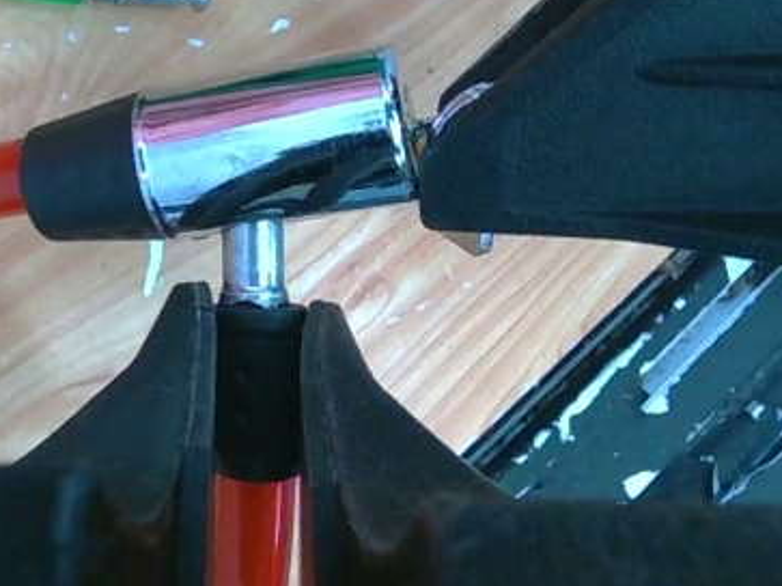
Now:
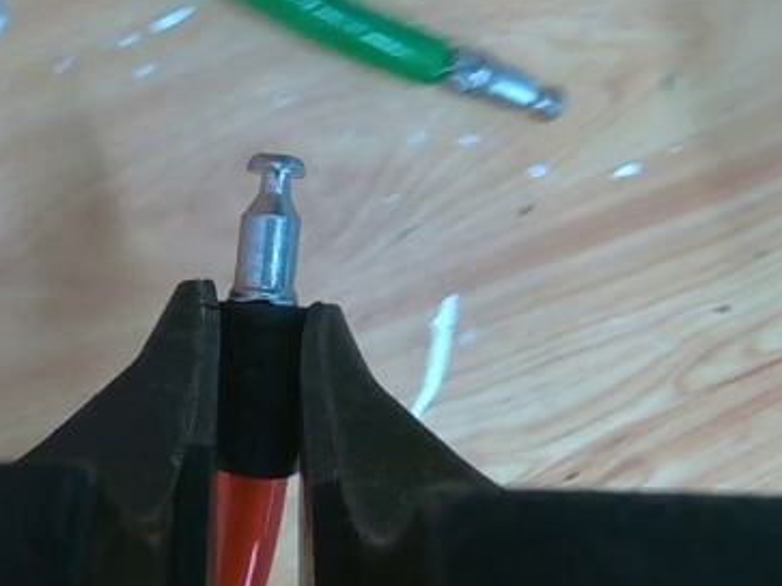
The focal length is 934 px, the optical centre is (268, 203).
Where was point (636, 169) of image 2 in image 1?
[288, 21]
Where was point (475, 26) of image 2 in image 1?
out of view
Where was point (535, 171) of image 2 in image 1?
[194, 42]
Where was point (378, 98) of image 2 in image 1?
[24, 10]
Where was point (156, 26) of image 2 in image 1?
out of view
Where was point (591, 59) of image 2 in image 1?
out of view
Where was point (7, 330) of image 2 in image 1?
out of view
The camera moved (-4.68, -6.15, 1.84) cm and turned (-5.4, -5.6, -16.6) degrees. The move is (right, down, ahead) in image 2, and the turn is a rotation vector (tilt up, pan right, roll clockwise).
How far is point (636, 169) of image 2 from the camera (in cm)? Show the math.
Same point in image 1: (288, 21)
Lens distortion: small
With the camera's turn undone = (288, 21) rotated by (5.4, 5.6, 16.6) degrees = (446, -46)
Shift in y = -46 - 169 = -215 px
Pixels from centre = -46 - 203 = -249 px
Depth = (focal length × move down - pixels from centre × move ahead) / shift = (934 × (-6.15) - (-249) × 1.84) / (-215) = (-5744.1 - (-458.16)) / (-215) = -5285.94 / (-215) = 24.6 cm
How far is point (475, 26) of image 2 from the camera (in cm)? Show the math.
Same point in image 1: out of view, so can't triangulate
Depth by eye ≈ 23.0 cm
